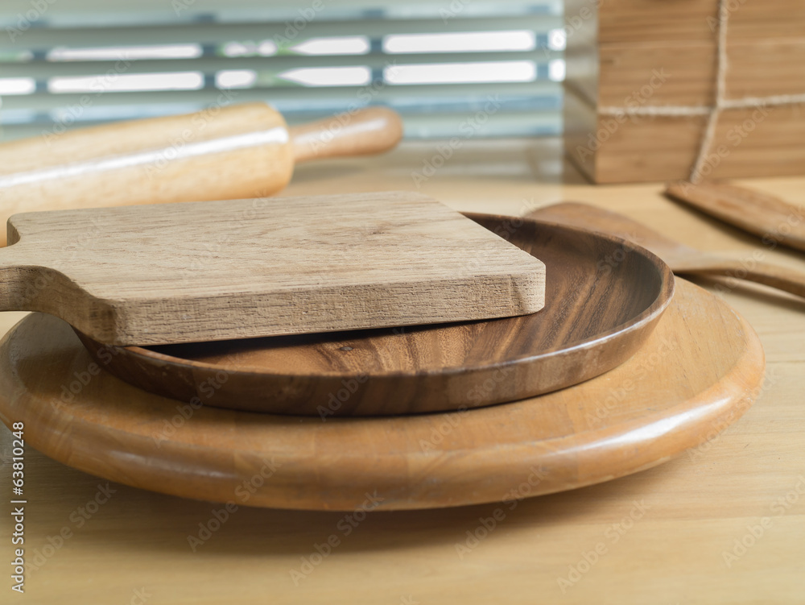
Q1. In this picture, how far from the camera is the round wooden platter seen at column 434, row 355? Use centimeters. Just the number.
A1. 50.9

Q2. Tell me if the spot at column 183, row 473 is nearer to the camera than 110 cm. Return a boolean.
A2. True

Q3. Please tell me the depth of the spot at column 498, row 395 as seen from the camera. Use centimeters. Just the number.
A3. 47.8

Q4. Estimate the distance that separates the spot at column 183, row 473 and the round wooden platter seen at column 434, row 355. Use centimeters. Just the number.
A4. 11.6

